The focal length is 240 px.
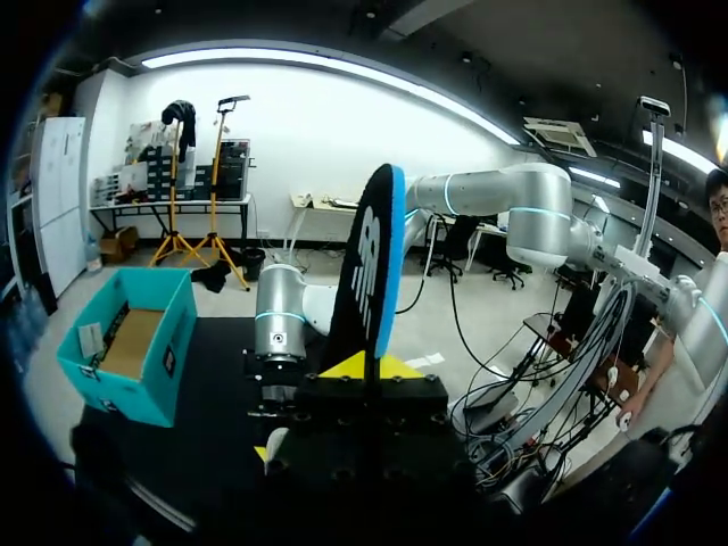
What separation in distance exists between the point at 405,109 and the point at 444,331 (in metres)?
2.880

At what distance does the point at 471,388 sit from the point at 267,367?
161.5 cm

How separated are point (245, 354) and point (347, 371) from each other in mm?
417

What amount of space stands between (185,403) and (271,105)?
9.752 feet

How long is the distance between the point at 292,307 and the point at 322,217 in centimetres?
283.0

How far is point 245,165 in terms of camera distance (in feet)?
6.907

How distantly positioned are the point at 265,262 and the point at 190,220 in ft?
4.091

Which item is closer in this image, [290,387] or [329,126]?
[290,387]

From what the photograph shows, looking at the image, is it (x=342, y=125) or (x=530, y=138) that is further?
(x=530, y=138)

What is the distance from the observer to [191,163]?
1.882m

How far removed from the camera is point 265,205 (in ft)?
8.907

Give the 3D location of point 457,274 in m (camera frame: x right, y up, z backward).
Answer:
(1.334, -0.097, -3.436)

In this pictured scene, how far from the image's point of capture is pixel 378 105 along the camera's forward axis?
2632 mm

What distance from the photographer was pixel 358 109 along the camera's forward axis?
2580 millimetres

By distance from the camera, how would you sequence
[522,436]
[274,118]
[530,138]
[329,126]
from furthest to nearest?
1. [530,138]
2. [329,126]
3. [274,118]
4. [522,436]

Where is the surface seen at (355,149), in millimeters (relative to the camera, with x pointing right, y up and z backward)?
(-172, 1514, -2798)

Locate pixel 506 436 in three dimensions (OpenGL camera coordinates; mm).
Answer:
(624, -761, -750)

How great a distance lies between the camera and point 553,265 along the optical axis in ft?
1.087

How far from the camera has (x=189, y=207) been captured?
2340 mm

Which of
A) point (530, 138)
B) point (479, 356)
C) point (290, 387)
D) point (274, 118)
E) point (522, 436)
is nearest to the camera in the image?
point (290, 387)

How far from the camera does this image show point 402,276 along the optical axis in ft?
9.962

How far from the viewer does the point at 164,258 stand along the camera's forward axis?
1.963 m

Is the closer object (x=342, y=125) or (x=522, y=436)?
(x=522, y=436)
